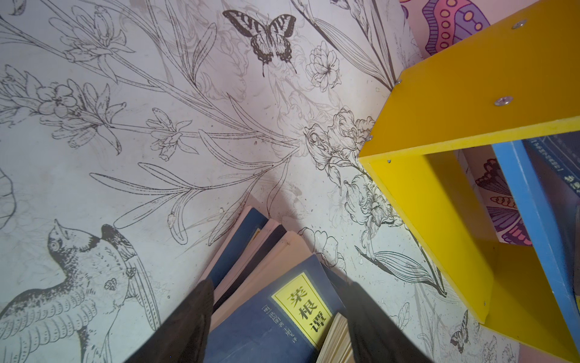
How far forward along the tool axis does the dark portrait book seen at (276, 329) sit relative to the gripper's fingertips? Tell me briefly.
Around 3.6 centimetres forward.
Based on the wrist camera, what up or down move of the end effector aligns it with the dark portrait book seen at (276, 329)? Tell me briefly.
9.1 centimetres down relative to the gripper axis.
